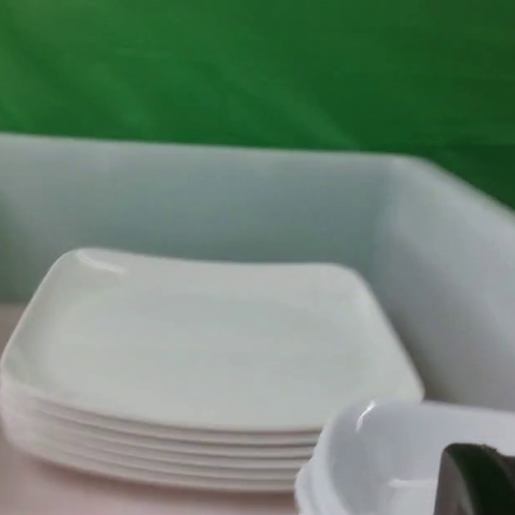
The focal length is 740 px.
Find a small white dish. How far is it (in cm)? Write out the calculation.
Location: (175, 344)
Endpoints: (14, 330), (407, 357)
Apparent size = √((407 - 14)² + (357 - 330)²) = 394 px
Real size ≈ 23.6 cm
Depth = focal length × real size / apparent size = 740 × 23.6 / 394 = 44.3 cm
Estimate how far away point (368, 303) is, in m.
0.526
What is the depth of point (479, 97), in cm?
63.3
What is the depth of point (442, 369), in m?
0.493
